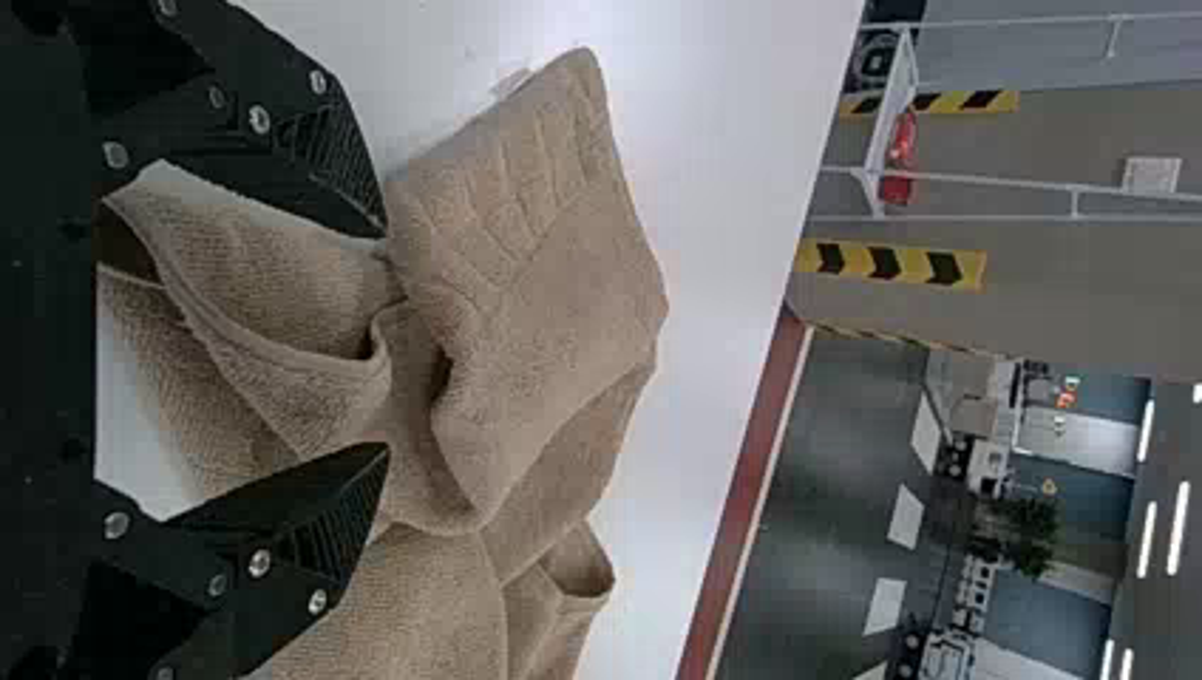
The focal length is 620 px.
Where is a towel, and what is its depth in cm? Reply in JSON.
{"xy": [307, 321], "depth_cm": 23.0}
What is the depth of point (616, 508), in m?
0.452
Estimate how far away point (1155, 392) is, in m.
10.750
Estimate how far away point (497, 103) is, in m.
0.316
